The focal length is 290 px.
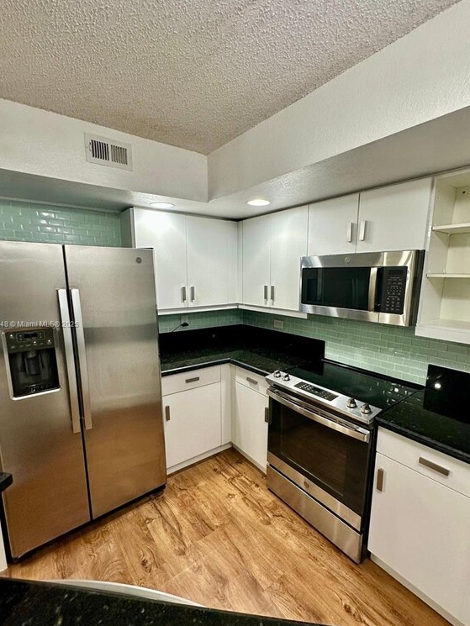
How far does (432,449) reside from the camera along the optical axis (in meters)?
1.29

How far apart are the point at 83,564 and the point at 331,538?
1486mm

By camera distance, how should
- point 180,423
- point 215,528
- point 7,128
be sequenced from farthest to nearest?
point 180,423 > point 215,528 > point 7,128

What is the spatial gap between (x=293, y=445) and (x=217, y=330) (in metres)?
1.42

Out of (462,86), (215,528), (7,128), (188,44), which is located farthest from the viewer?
(215,528)

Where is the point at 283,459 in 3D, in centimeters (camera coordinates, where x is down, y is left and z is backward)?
(105, -35, -205)

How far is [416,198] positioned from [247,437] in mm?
2073

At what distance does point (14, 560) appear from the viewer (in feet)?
5.50

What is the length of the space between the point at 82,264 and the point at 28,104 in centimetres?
80

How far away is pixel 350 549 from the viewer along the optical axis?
1659mm

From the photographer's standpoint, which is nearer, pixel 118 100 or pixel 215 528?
pixel 118 100

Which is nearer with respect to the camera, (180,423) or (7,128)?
(7,128)

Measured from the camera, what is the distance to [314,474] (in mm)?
1847

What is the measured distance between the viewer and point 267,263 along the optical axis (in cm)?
251

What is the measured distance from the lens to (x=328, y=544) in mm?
1770

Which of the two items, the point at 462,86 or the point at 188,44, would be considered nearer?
the point at 462,86

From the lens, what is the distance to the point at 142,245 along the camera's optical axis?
2.26m

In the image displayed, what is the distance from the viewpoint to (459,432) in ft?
4.38

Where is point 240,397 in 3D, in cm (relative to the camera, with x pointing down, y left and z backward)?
(73, -4, -249)

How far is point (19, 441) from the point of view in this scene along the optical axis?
5.28ft

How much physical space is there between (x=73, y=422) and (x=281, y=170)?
1877mm

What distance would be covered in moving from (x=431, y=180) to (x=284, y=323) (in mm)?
1595

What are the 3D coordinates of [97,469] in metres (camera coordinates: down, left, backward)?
(1.02, 0.89, -1.88)
